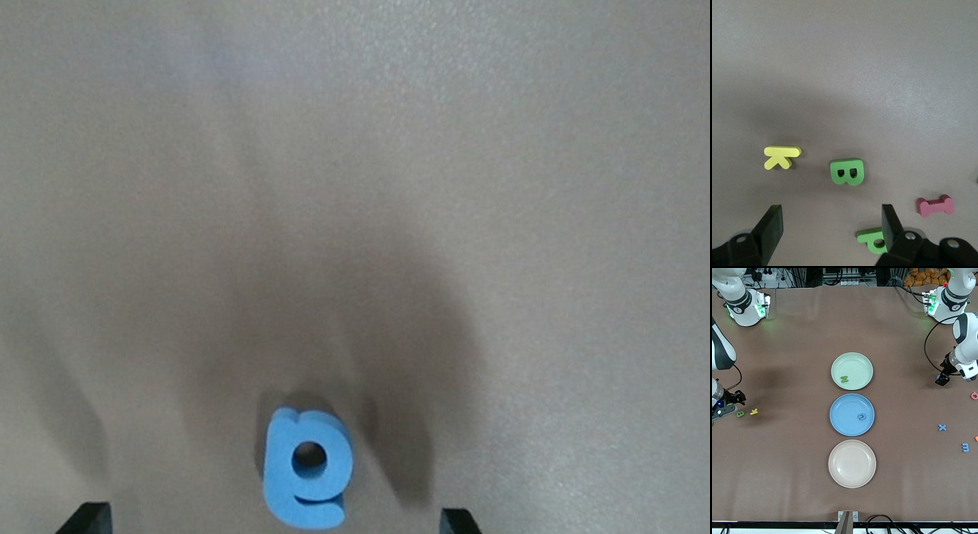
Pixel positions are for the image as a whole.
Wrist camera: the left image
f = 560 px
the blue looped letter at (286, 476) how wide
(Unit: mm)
24 mm
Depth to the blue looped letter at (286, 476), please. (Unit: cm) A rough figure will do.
15 cm
